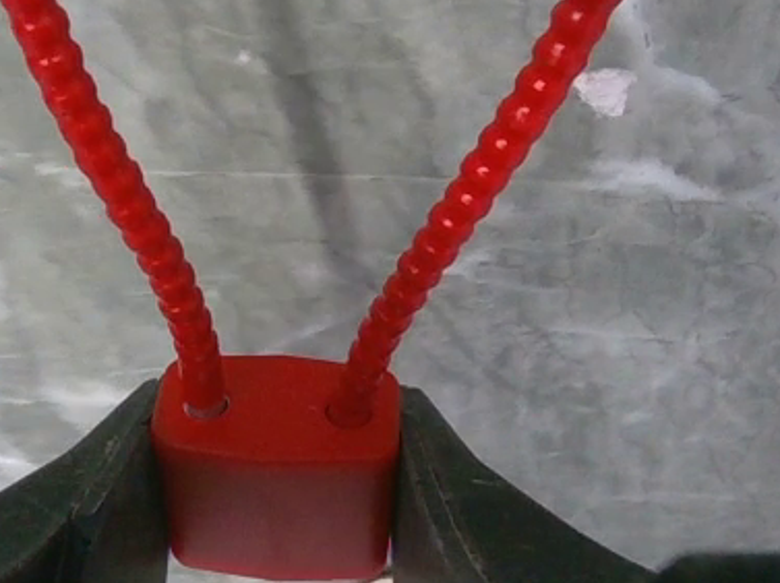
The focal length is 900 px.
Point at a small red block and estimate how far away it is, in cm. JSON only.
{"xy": [278, 482], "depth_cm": 11.7}
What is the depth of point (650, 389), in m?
0.17
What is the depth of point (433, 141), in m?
0.14
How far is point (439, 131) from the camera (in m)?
0.14
